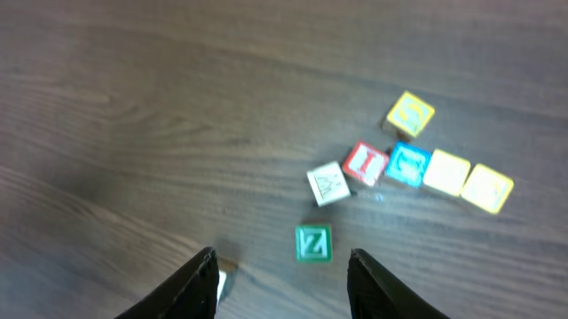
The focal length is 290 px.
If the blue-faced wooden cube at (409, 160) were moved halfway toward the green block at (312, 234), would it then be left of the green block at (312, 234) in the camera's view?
No
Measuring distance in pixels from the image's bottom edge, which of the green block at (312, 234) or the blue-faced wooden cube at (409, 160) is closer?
The green block
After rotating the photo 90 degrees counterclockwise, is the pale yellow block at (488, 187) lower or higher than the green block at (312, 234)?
Higher
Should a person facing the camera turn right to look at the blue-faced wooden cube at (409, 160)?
No
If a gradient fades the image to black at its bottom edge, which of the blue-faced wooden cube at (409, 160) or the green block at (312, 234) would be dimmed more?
The green block
